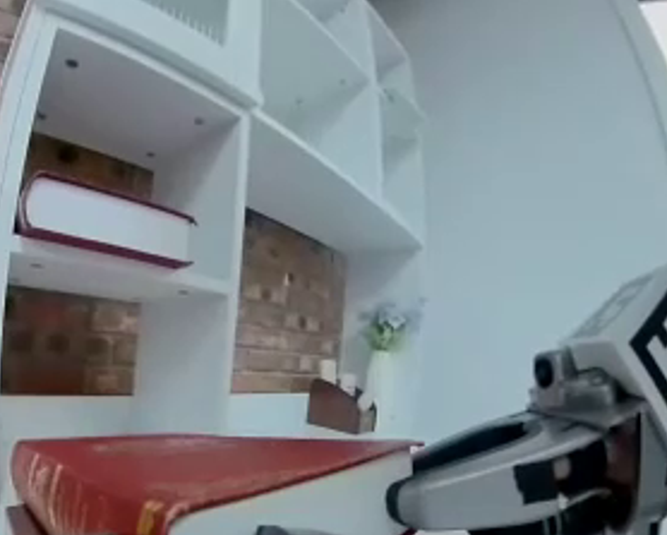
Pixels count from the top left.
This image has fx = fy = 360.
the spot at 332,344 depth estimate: 118.7 centimetres.
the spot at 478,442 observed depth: 16.8 centimetres.
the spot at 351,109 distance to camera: 91.4 centimetres.
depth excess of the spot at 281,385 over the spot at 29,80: 70.0 centimetres.
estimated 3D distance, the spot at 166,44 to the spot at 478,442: 47.5 centimetres.
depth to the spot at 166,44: 38.1 centimetres.
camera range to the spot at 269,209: 85.6 centimetres.
